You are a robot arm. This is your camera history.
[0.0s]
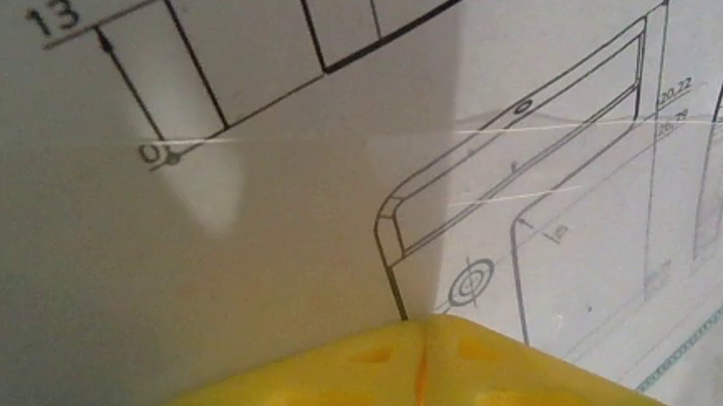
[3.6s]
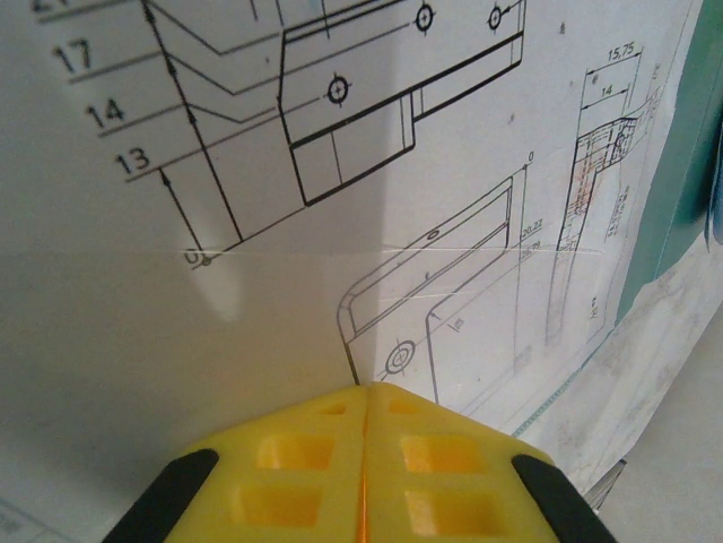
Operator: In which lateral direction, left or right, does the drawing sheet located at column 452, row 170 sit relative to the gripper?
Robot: Right
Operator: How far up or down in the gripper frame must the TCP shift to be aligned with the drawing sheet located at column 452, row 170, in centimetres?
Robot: 4.8 cm up
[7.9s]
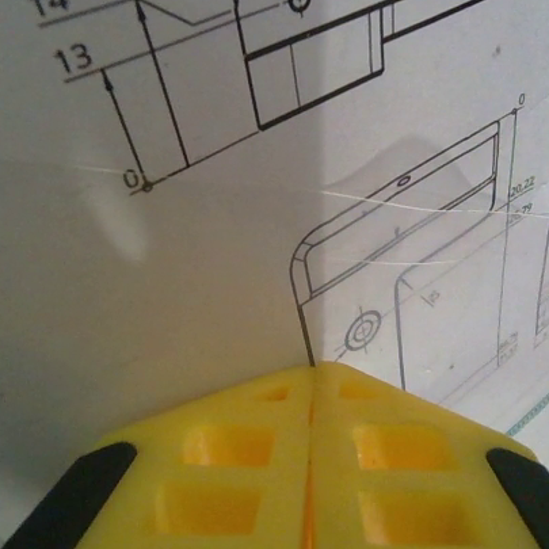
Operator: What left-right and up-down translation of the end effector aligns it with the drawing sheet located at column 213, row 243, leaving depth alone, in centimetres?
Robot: 1.3 cm to the left, 3.6 cm up
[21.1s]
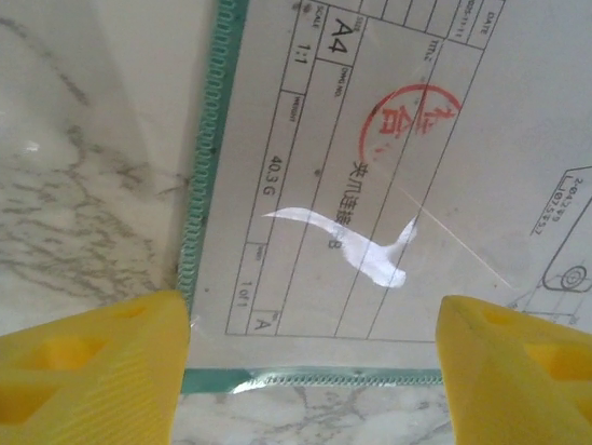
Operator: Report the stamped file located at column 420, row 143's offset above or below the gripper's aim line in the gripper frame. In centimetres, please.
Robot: 3.4 cm up
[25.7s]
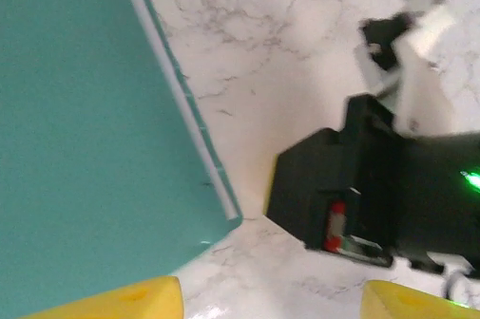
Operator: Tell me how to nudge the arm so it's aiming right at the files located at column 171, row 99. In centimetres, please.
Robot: 5.9 cm to the left, 1.0 cm up
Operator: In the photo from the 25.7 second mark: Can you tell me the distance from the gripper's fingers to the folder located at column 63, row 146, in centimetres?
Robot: 14.6 cm
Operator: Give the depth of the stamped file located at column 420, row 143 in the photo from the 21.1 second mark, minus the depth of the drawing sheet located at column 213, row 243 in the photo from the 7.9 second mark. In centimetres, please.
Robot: 2.4 cm
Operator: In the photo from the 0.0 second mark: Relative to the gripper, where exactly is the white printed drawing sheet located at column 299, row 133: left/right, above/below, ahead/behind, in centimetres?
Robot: 1.1 cm to the left, 4.4 cm up, 1.5 cm back
